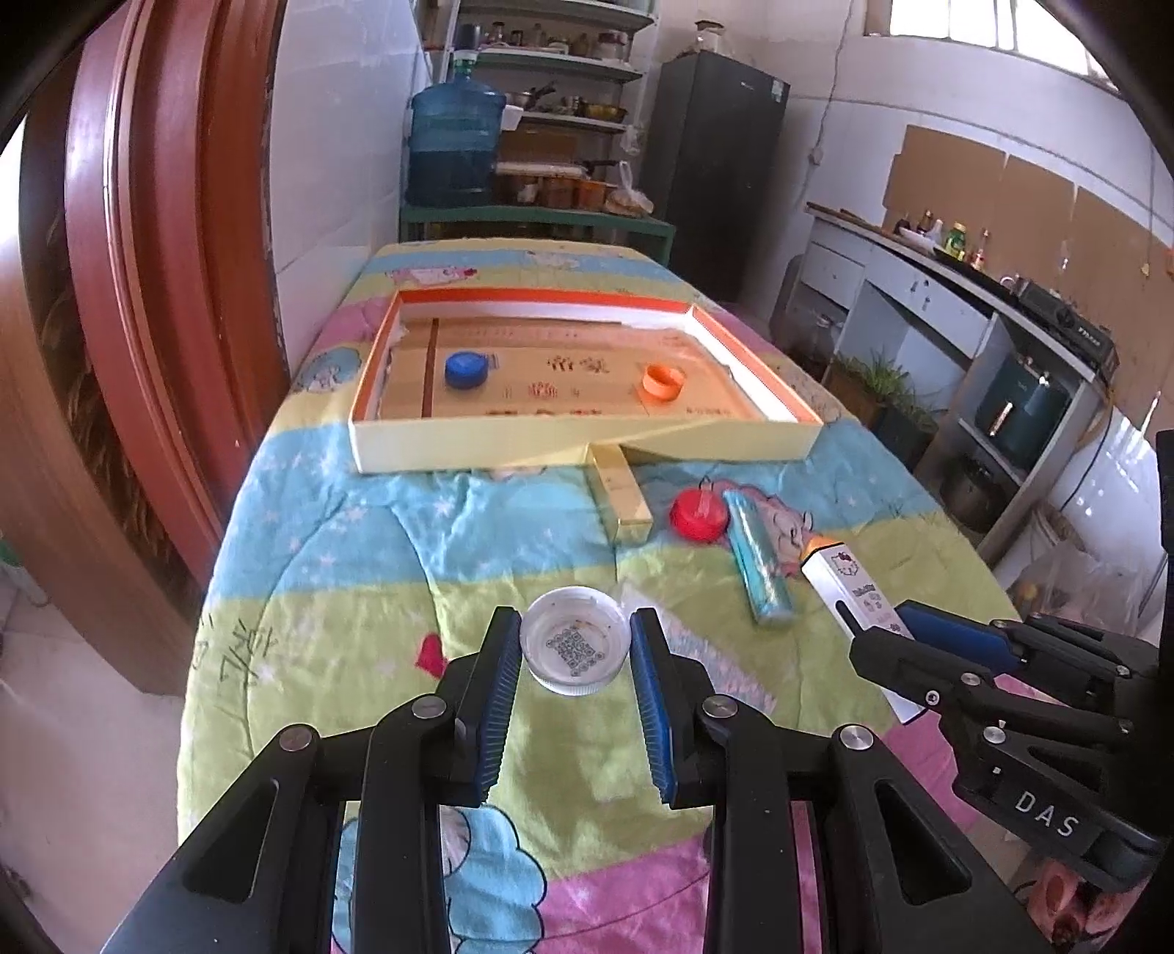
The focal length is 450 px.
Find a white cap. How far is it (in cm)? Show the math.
Position in the image: (577, 637)
Endpoints: (575, 586), (575, 695)
Span in pixels = 695 - 586 = 109 px
True span ~ 3.0 cm
Distance from the camera = focal length * true span / span in pixels = 450 * 3.0 / 109 = 12.4 cm
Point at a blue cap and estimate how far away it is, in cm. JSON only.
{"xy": [467, 369], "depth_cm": 28.8}
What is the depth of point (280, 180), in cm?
23.3
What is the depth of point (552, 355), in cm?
34.3
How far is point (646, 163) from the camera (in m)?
1.905
